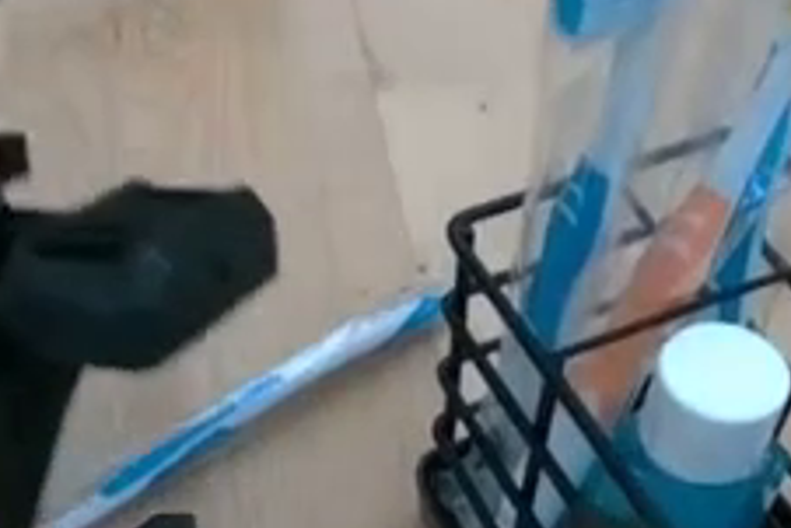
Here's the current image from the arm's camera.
The span of the white cap at pixel [719, 396] from edge to edge is 21 millimeters.
The distance between the lens and the white cap at pixel [719, 396] is 195 millimeters.
